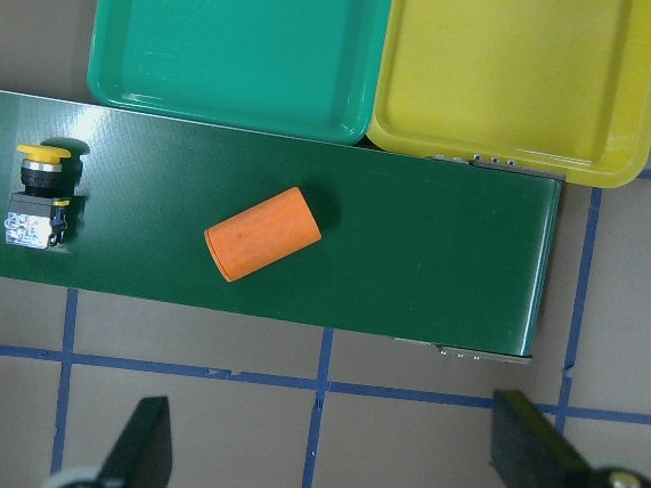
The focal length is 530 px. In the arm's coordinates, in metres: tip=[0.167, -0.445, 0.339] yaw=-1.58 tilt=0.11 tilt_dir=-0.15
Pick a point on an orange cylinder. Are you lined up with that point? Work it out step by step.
Orange cylinder: at (275, 228)
Going straight down, the gripper lands at: (299, 285)
Gap right in the picture ≈ -0.018 m
Gap up in the picture ≈ 0.047 m
Picture right, in the arm's axes = (cos(yaw), sin(yaw)) = (cos(-1.58), sin(-1.58)) = (-0.009, -1.000)
Picture up, in the arm's axes = (-sin(yaw), cos(yaw)) = (1.000, -0.009)
Move = gap right × picture right + gap up × picture up = -0.018 × (-0.009, -1.000) + 0.047 × (1.000, -0.009) = (0.047, 0.018) m
Target = tip + move = (0.167, -0.445) + (0.047, 0.018) = (0.214, -0.427) m
Distance to move = √(0.047² + 0.018²) = 0.050 m
Lined up (within 0.02 m)? 0.050 ≥ 0.02, so no
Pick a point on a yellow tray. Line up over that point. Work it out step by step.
Yellow tray: at (518, 54)
Going straight down, the gripper lands at: (299, 285)
Gap right in the picture ≈ 0.208 m
Gap up in the picture ≈ 0.202 m
Picture right, in the arm's axes = (cos(yaw), sin(yaw)) = (cos(-1.58), sin(-1.58)) = (-0.009, -1.000)
Picture up, in the arm's axes = (-sin(yaw), cos(yaw)) = (1.000, -0.009)
Move = gap right × picture right + gap up × picture up = 0.208 × (-0.009, -1.000) + 0.202 × (1.000, -0.009) = (0.200, -0.210) m
Target = tip + move = (0.167, -0.445) + (0.200, -0.210) = (0.367, -0.655) m
Distance to move = √(0.200² + (-0.210)²) = 0.290 m
Lined up before moving (within 0.02 m)? 0.290 ≥ 0.02, so no
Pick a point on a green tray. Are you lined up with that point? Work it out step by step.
Green tray: at (246, 34)
Going straight down, the gripper lands at: (299, 285)
Gap right in the picture ≈ -0.042 m
Gap up in the picture ≈ 0.223 m
Picture right, in the arm's axes = (cos(yaw), sin(yaw)) = (cos(-1.58), sin(-1.58)) = (-0.009, -1.000)
Picture up, in the arm's axes = (-sin(yaw), cos(yaw)) = (1.000, -0.009)
Move = gap right × picture right + gap up × picture up = -0.042 × (-0.009, -1.000) + 0.223 × (1.000, -0.009) = (0.223, 0.040) m
Target = tip + move = (0.167, -0.445) + (0.223, 0.040) = (0.390, -0.405) m
Distance to move = √(0.223² + 0.040²) = 0.227 m
Lined up (within 0.02 m)? 0.227 ≥ 0.02, so no
